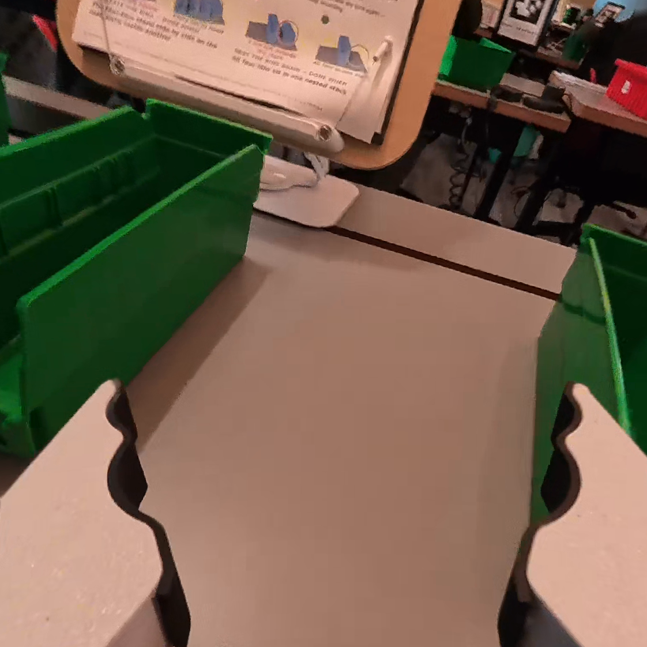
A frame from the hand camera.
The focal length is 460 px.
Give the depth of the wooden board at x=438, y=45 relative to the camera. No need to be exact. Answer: 45cm
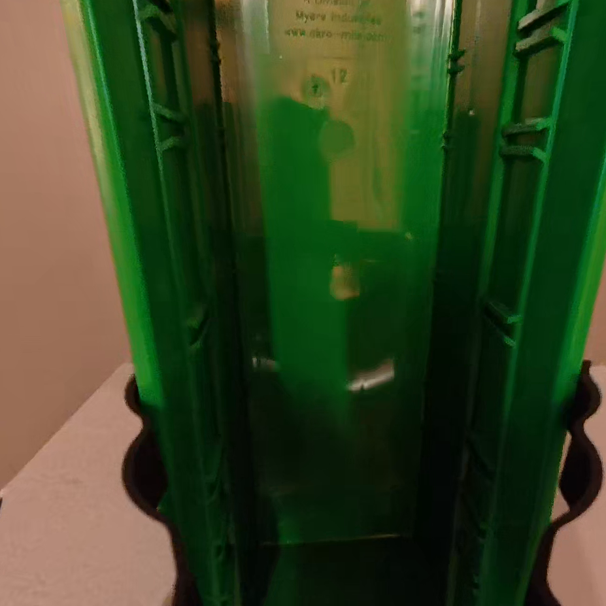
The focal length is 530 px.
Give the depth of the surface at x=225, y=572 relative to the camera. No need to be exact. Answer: 16cm
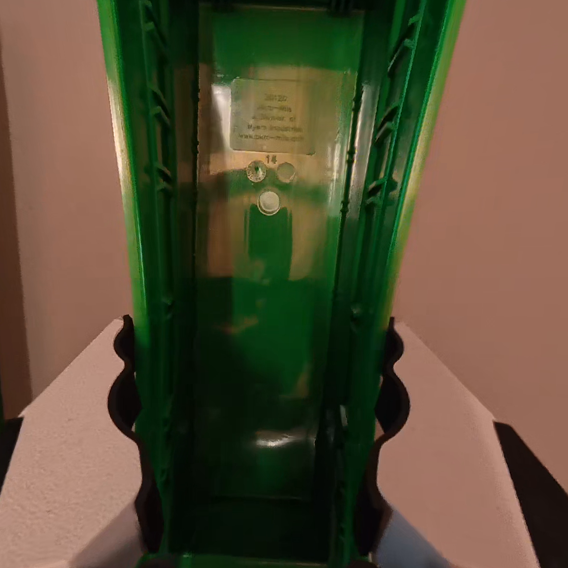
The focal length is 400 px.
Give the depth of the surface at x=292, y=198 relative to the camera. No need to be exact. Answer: 21cm
